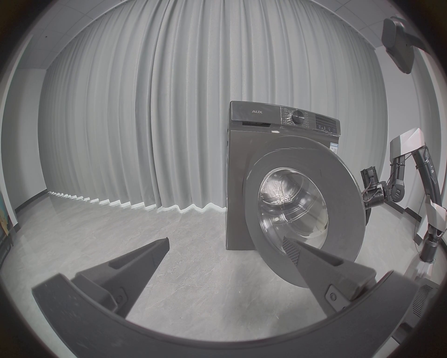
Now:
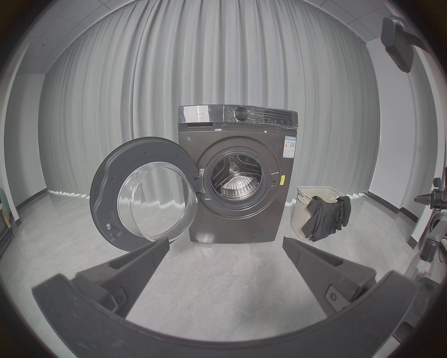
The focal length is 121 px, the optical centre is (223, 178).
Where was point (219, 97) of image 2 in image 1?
[248, 96]
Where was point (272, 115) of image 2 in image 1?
[322, 122]
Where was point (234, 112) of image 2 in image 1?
[291, 114]
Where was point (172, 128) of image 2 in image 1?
[198, 126]
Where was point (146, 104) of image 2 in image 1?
[166, 98]
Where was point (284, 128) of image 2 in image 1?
[331, 135]
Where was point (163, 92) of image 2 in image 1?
[187, 86]
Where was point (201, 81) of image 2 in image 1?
[229, 78]
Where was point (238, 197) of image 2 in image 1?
[279, 202]
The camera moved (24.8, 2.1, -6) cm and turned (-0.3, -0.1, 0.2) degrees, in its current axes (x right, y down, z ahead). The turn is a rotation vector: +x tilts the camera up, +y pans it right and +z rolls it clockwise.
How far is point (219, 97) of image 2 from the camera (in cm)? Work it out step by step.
In image 1: (248, 96)
Lens distortion: too large to triangulate
Estimated depth ≈ 93.5 cm
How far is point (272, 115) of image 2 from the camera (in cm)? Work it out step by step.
In image 1: (322, 122)
Lens distortion: too large to triangulate
Estimated depth ≈ 51.3 cm
